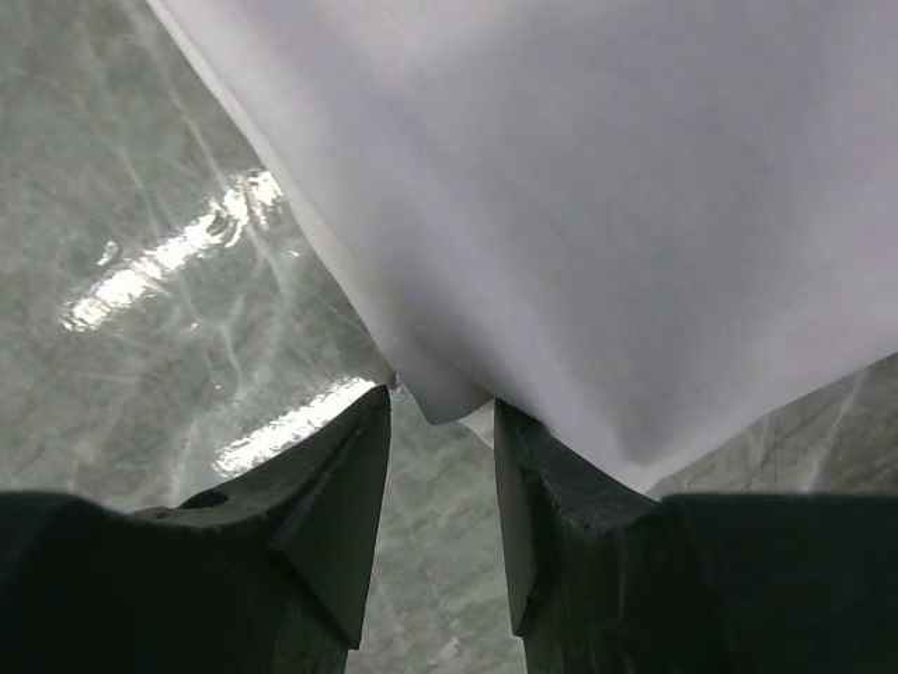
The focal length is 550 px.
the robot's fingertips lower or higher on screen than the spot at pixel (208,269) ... Lower.
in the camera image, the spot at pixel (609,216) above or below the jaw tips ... Above.
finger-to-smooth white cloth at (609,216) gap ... 6 cm.
